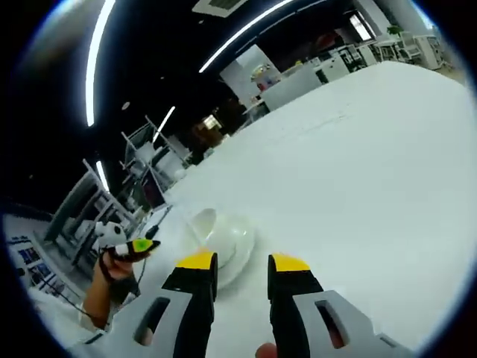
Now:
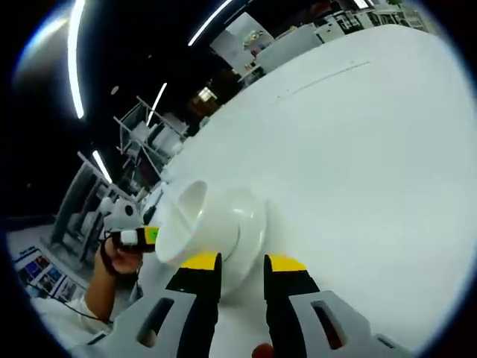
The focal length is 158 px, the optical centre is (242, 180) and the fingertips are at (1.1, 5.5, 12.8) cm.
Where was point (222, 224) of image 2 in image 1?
[221, 241]
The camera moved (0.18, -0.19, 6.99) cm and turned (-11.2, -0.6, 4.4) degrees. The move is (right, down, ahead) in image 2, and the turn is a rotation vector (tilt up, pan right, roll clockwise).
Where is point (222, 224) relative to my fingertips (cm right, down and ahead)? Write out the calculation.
Match in image 1: (221, 241)
Lens distortion: too large to triangulate
Estimated depth ~ 13.8 cm
Right of the camera ~ -1.8 cm
Down from the camera ~ 4.0 cm
From the fingertips = (right, down, depth) - fingertips = (-1.8, 4.0, 13.8) - (1.1, 5.5, 12.8) = (-2.9, -1.5, 1.0) cm
Would closing now pinch that exact spot? maybe
